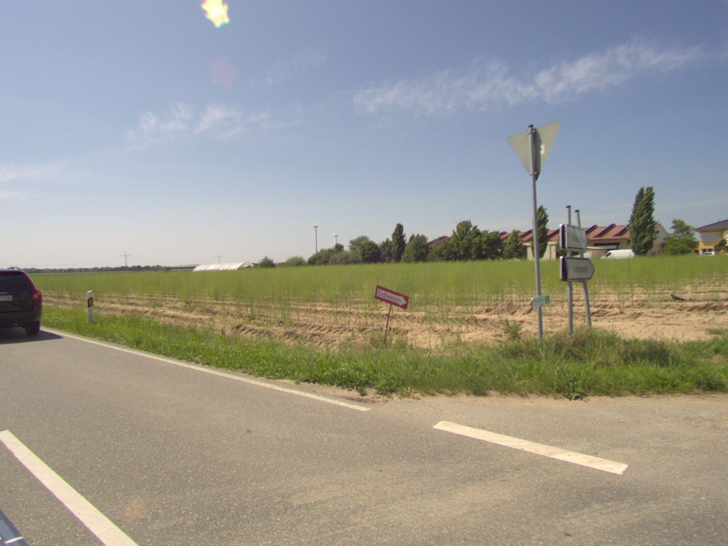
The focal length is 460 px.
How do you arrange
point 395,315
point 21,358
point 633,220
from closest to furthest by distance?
point 21,358, point 395,315, point 633,220

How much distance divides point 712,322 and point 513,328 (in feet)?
13.6

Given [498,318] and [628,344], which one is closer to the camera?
[628,344]

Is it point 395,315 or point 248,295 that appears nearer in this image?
point 395,315

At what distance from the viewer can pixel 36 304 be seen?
376 inches

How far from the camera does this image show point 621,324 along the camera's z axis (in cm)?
1036

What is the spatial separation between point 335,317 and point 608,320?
27.0ft

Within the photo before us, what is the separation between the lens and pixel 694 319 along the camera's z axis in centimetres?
1089

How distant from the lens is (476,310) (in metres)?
14.6

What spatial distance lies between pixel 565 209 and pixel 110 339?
32.9 ft

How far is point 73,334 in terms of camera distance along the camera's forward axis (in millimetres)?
12056

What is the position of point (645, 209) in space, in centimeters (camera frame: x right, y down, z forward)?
(4600, -1011, 7792)

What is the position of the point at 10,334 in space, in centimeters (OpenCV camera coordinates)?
(-768, 131, 968)

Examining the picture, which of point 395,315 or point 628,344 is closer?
point 628,344

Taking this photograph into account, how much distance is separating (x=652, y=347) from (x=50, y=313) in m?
11.8

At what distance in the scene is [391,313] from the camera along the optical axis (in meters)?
14.6

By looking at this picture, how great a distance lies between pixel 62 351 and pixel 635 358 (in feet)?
34.1

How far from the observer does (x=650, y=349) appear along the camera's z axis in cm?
739

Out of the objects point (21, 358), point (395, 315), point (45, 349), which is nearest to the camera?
point (21, 358)

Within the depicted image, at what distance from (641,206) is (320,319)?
79011 millimetres

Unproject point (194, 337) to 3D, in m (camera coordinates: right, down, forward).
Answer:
(-4.36, 1.60, 11.66)

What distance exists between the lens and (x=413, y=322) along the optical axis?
45.3 ft

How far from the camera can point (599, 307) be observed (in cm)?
1415
